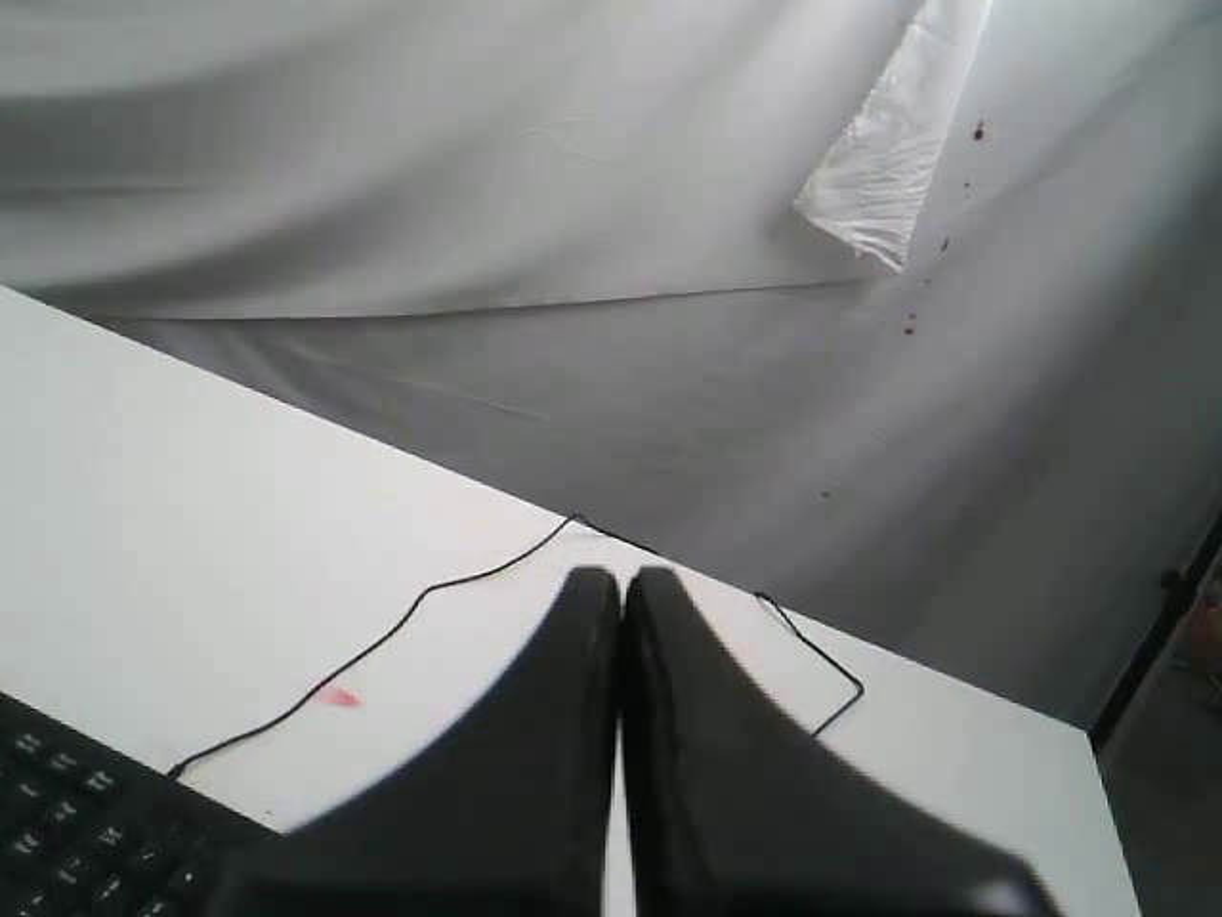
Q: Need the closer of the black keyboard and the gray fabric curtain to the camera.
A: The black keyboard.
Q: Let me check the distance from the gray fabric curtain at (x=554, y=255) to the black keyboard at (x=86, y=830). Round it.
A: 0.95 m.
